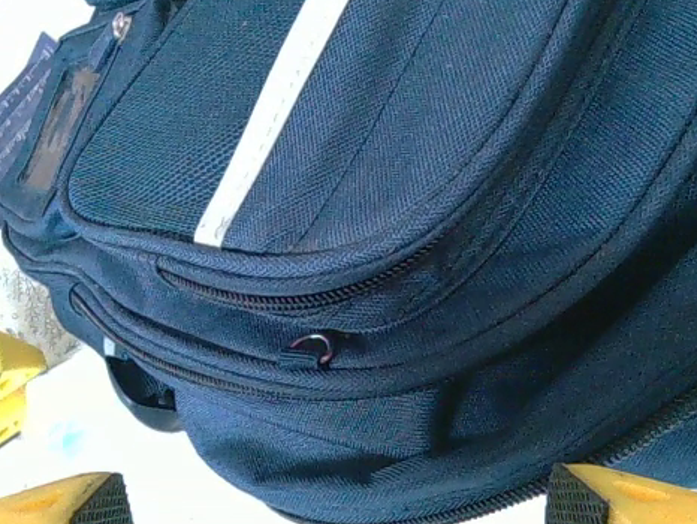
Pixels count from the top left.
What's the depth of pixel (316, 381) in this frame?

145 millimetres.

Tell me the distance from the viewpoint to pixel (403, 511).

148 millimetres.

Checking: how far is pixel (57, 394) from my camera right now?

391 millimetres.

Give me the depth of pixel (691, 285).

135 millimetres.

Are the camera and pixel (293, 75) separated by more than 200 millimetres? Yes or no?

No.

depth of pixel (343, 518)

156 millimetres.

